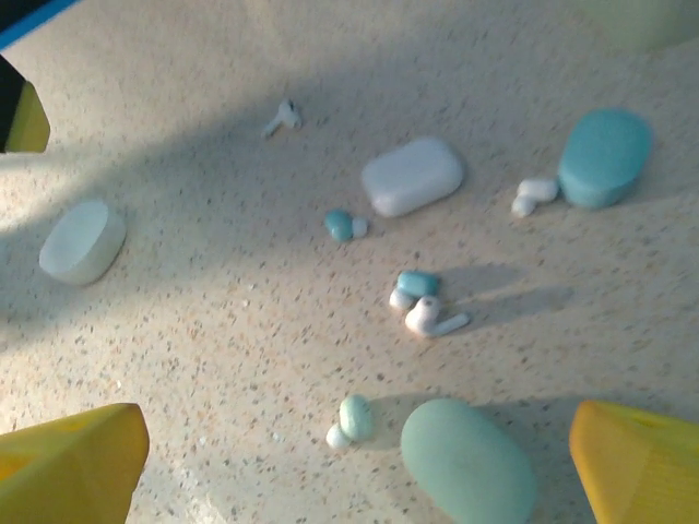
> The shut teal pebble-shaped case @ x=469, y=464 left of the hand? True or false?
false
> How must the shut teal pebble-shaped case @ x=469, y=464 translate in the camera frame (left/right, up/down, forward/back) to arrive where the earbuds @ x=426, y=317 is? [meters] Count right and up and forward as positive.
[-0.011, +0.056, +0.042]
